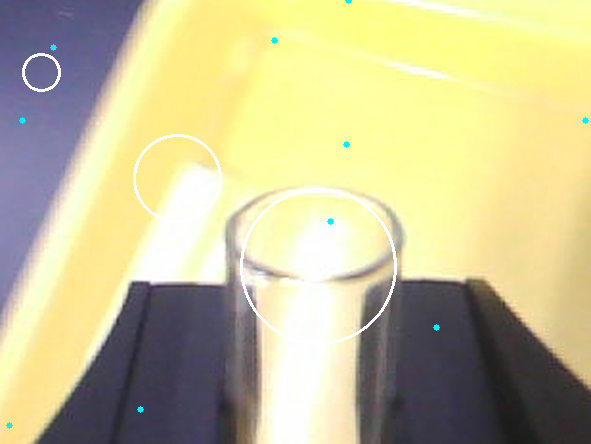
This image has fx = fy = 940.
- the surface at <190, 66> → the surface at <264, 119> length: 3.1 cm
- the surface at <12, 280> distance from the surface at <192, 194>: 11.3 cm
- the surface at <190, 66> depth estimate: 31.8 cm
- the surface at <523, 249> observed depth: 24.4 cm
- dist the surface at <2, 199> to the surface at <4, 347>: 10.8 cm
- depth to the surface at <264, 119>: 31.9 cm
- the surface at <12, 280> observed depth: 39.7 cm
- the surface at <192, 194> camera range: 32.5 cm
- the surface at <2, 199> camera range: 42.0 cm
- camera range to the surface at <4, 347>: 33.0 cm
